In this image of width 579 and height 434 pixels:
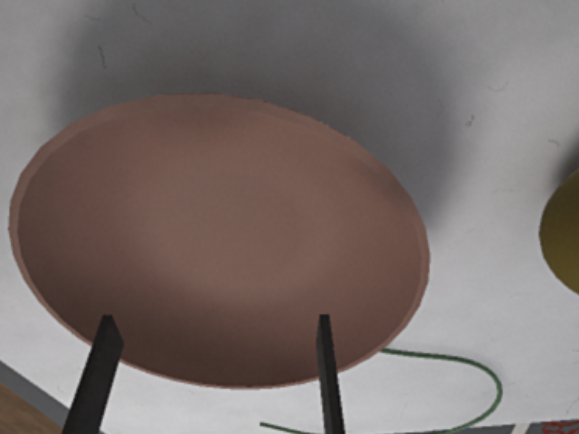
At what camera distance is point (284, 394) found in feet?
0.96

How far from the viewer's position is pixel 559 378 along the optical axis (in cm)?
27.2

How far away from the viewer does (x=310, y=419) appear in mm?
317

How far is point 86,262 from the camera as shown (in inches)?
7.04

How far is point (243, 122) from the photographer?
5.64 inches

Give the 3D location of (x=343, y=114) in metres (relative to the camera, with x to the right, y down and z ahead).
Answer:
(0.018, -0.036, 0.159)

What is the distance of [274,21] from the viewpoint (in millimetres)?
140

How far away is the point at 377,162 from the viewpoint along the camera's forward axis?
4.92 inches

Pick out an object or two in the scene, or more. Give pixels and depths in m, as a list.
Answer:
- bowl (218, 238): 0.191 m

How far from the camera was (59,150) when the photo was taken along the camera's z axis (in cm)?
12.5
